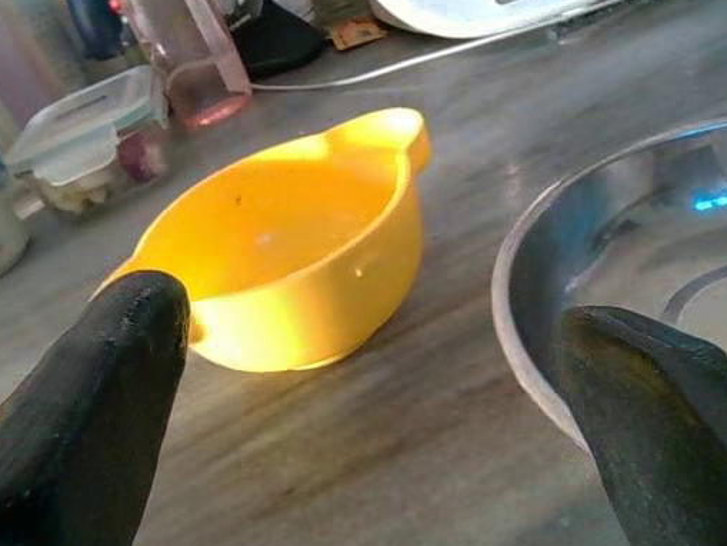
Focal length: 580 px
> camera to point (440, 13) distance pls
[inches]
15.5
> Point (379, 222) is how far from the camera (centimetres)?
17.2
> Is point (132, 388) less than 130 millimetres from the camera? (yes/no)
yes
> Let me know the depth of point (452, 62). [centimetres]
41.4
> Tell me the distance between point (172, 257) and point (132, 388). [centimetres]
15.7
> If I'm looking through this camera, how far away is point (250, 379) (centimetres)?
21.3
